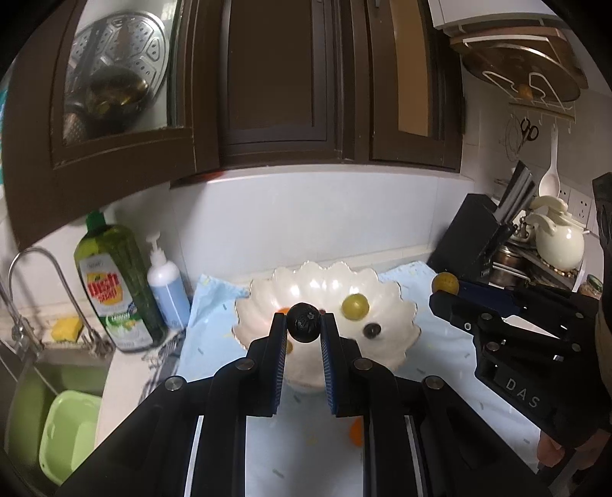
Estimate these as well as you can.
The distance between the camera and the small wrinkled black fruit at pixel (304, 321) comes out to 11.9 cm.
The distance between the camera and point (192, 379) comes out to 28.9 cm.
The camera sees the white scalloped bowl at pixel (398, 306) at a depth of 36.9 cm.
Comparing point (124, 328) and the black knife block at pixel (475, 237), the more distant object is the black knife block at pixel (475, 237).
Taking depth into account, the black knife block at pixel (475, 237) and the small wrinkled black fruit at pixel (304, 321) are 46.9 cm apart.
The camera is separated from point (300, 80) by 43.5 cm.
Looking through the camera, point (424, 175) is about 47.7 cm away.
